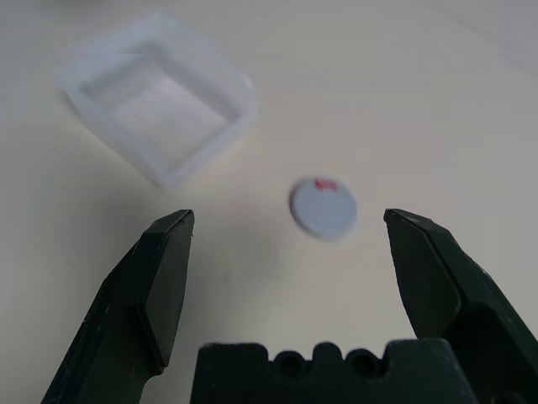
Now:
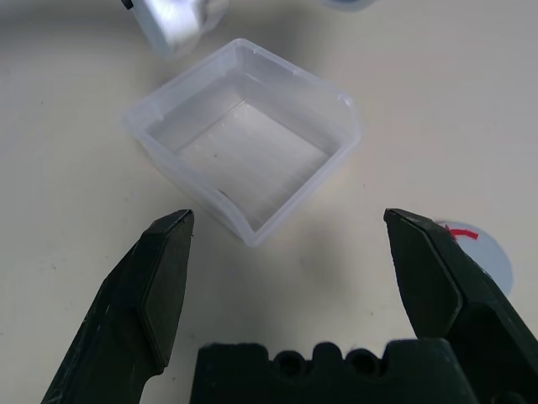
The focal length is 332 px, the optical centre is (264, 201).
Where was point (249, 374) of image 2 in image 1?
on the gripper
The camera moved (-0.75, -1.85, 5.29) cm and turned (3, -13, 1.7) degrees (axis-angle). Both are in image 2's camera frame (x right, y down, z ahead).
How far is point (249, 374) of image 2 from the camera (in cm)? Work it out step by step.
Match in image 1: it moves with the camera, so can't triangulate
Depth by eye ~ 5.9 cm
